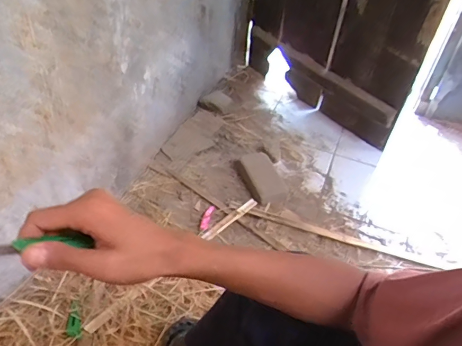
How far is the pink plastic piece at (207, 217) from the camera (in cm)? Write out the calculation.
Edge pixels: (211, 205), (202, 231)
Real size ≈ 8.6 cm
Size in pixels = √((211 − 202)² + (231 − 205)²) = 28 px
Focal length ≈ 410 px
Distance = focal length × real size / size in pixels = 410 × 8.6 / 28 = 125.9 cm
